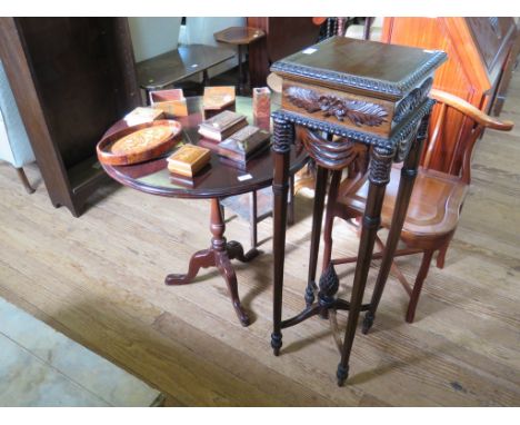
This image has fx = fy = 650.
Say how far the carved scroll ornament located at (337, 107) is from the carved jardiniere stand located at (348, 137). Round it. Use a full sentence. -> The direct distance between the carved scroll ornament located at (337, 107) and the carved jardiniere stand located at (348, 137) works out to 8 cm.
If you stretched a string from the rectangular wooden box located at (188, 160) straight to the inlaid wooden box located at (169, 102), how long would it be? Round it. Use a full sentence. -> The 3D distance between the rectangular wooden box located at (188, 160) and the inlaid wooden box located at (169, 102) comes to 46 cm.
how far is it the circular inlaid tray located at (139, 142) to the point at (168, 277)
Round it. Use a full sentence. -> A string stretched from the circular inlaid tray located at (139, 142) to the point at (168, 277) would measure 66 cm.
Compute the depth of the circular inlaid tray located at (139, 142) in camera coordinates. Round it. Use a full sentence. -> Relative to the camera, the circular inlaid tray located at (139, 142) sits at a depth of 214 cm.
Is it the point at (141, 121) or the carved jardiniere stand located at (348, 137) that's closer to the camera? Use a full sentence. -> In the depth comparison of the point at (141, 121) and the carved jardiniere stand located at (348, 137), the closer one is the carved jardiniere stand located at (348, 137).
